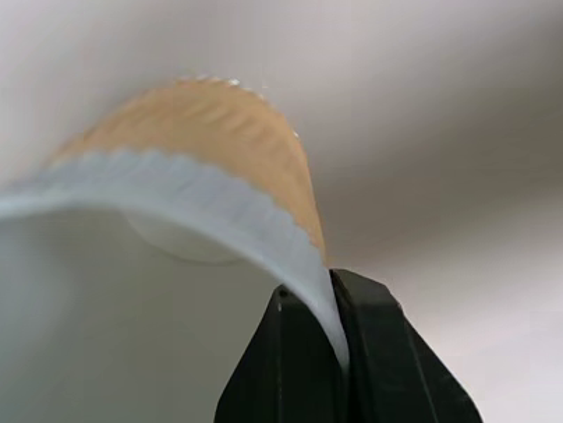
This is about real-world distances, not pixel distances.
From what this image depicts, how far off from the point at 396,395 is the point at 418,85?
0.631ft

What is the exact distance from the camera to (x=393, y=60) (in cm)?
23.6

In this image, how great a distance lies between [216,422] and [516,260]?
0.650 ft

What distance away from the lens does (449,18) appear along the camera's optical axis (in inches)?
9.03

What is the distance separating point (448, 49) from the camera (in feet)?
0.756

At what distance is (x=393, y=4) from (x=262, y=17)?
0.056 m

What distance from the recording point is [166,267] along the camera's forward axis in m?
0.144

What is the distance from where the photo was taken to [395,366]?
0.212ft

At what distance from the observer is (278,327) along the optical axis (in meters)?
0.070

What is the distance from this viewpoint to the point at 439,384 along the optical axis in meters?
0.064

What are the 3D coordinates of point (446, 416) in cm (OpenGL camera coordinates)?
(1.9, -2.3, -6.1)

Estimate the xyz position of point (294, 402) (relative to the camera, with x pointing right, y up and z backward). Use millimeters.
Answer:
(1, -22, -61)

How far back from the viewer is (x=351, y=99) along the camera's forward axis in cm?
24.1

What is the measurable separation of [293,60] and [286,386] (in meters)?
0.202

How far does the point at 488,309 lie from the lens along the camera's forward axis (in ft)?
0.767

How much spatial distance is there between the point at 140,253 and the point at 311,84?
0.132 metres

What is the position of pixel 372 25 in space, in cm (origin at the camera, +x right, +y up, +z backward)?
(3.8, 7.8, -23.7)
